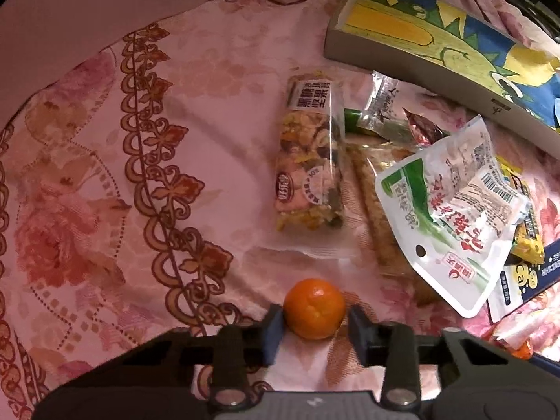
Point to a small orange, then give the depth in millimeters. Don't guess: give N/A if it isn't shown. column 314, row 309, 148 millimetres
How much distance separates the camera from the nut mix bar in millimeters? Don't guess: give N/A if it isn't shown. 166 millimetres
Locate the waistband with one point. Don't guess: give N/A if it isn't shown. N/A
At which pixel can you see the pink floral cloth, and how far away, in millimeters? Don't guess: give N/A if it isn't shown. column 117, row 165, 165 millimetres
